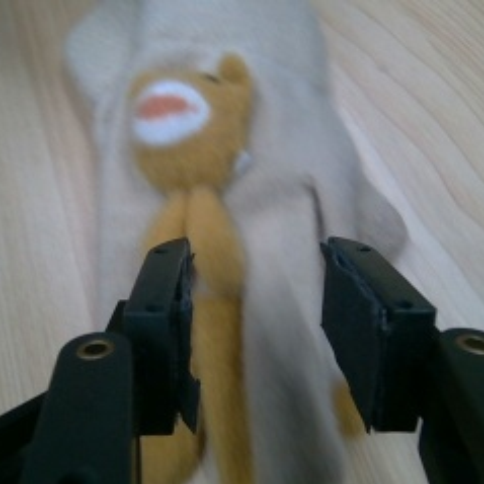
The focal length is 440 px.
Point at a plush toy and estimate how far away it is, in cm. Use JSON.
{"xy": [246, 51], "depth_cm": 15.5}
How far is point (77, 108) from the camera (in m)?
0.206
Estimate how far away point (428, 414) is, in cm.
7.1
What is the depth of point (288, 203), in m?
0.123
